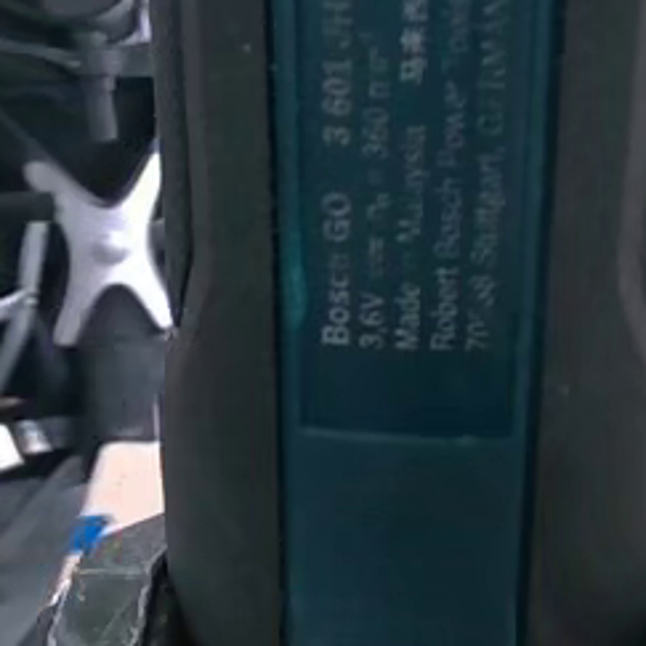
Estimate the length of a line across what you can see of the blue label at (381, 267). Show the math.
Physical span ≈ 1.5 cm
Opposite edges: (283, 267), (538, 267)
Apparent span = 538 - 283 = 255 px
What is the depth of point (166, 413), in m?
0.069
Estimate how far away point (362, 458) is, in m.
0.063
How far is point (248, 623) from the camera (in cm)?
6.9
